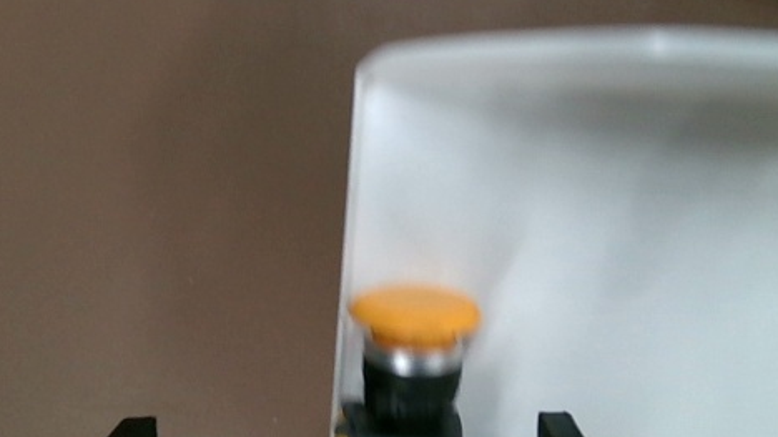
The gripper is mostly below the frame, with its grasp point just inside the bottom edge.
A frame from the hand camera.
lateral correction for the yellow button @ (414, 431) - Right.
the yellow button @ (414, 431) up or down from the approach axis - Down.
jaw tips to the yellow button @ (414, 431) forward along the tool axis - 6.6 cm.
